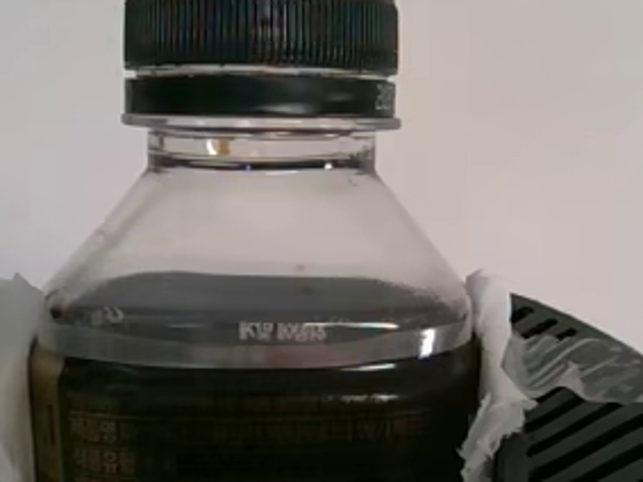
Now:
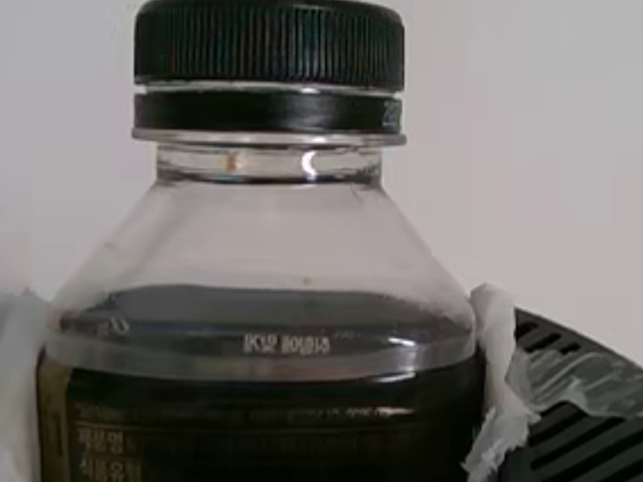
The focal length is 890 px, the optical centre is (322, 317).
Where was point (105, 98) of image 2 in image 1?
[478, 250]
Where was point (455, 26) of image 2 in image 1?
out of view
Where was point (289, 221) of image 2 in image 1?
moved
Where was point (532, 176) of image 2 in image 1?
out of view
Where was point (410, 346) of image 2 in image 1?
moved
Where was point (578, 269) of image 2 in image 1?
out of view
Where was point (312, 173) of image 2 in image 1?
moved
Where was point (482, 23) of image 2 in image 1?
out of view
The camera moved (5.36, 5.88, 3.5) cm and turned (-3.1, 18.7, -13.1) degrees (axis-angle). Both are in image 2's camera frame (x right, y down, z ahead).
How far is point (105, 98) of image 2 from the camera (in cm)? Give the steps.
Match in image 1: (478, 250)
Lens distortion: small
Without the rotation = (478, 250) rotated by (3.1, -18.7, 13.1) degrees = (204, 206)
Disparity in y = 206 − 98 = 108 px
Pixels from centre = 206 − 317 = -111 px
Depth = (focal length × move down − pixels from centre × move ahead) ÷ disparity = (890 × 5.88 − (-111) × 3.5) ÷ 108 = (5233.2 − (-388.5)) ÷ 108 = 5621.7 ÷ 108 = 52.1 cm
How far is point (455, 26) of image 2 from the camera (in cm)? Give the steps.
Match in image 1: out of view, so can't triangulate
Depth ≈ 50.9 cm
